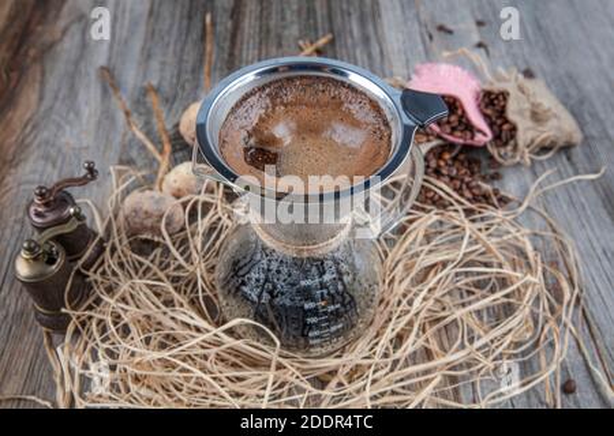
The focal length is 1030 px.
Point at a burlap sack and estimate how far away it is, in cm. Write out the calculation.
Position in the image: (527, 115)
Edges: (465, 48), (557, 150)
Span in pixels = √((557 − 465)² + (150 − 48)²) = 137 px
Real span ≈ 11.2 cm
Distance from the camera = focal length × real span / span in pixels = 1030 × 11.2 / 137 = 84.2 cm
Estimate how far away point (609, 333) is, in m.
0.734
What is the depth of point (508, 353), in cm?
71.8
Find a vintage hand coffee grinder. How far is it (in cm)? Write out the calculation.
Position in the image: (57, 251)
Edges: (49, 330), (85, 162)
Span in pixels = √((85 − 49)² + (330 − 162)²) = 172 px
Real span ≈ 11.9 cm
Distance from the camera = focal length × real span / span in pixels = 1030 × 11.9 / 172 = 71.3 cm
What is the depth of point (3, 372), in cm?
70.9
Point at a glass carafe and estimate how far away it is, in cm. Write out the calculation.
Position in the image: (311, 229)
Edges: (287, 349), (344, 63)
Span in pixels = √((344 − 287)² + (349 − 63)²) = 292 px
Real span ≈ 19.2 cm
Distance from the camera = focal length × real span / span in pixels = 1030 × 19.2 / 292 = 67.7 cm
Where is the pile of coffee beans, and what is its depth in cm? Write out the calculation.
Position in the image: (461, 177)
Edges: (426, 165), (508, 199)
Span in pixels = √((508 − 426)² + (199 − 165)²) = 89 px
Real span ≈ 7.1 cm
Distance from the camera = focal length × real span / span in pixels = 1030 × 7.1 / 89 = 82.2 cm
